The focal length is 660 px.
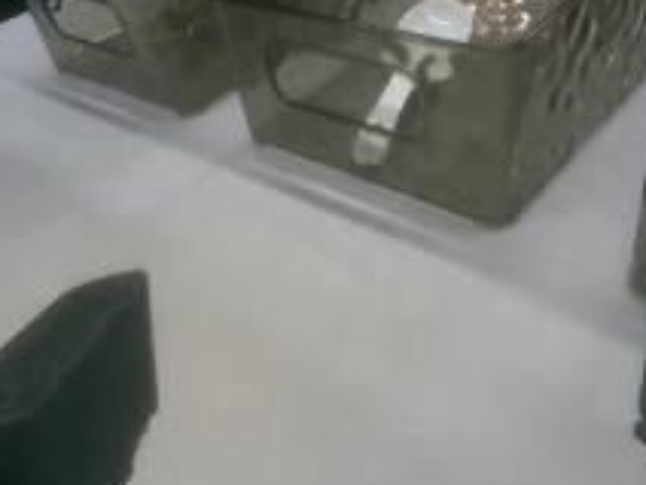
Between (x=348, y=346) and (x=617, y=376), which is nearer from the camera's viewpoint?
(x=617, y=376)

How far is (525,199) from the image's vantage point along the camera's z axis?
0.875 feet

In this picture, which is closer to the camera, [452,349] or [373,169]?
[452,349]

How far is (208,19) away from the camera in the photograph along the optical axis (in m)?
0.359

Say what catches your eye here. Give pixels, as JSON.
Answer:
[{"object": "spoon", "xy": [425, 25]}]

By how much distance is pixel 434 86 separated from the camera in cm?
24.0

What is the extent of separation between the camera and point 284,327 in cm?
24.2

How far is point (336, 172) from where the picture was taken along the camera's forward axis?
0.313 metres

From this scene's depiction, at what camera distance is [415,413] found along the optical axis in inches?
8.12

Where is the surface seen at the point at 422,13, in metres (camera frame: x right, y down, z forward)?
(0.056, -0.127, 0.373)

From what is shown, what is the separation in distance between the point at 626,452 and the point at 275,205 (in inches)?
6.94

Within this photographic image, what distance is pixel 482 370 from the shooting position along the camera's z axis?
8.44 inches

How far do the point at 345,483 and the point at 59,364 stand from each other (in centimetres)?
13.8

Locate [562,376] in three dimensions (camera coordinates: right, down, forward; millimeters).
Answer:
(76, 43, 207)

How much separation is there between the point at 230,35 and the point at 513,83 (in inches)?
5.54

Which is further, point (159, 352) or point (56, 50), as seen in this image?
point (56, 50)

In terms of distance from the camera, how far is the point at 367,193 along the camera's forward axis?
297 millimetres

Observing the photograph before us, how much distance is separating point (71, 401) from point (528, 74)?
0.652 feet
